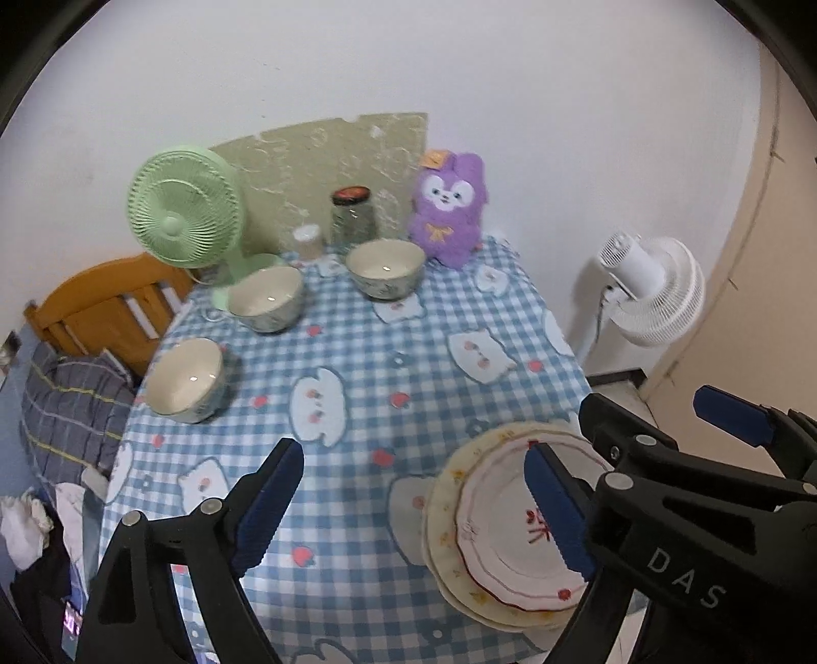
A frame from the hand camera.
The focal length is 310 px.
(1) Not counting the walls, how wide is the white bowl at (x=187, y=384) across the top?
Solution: 11.4 centimeters
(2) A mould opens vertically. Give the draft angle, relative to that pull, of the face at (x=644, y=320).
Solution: 28 deg
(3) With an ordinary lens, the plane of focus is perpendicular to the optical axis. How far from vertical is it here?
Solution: 44 deg
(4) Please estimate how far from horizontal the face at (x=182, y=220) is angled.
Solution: 86 deg
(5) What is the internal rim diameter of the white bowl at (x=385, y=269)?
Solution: 11.3 centimeters
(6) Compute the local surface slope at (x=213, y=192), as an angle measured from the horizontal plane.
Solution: 88 deg
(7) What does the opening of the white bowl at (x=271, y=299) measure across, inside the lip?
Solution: 11.4 centimeters
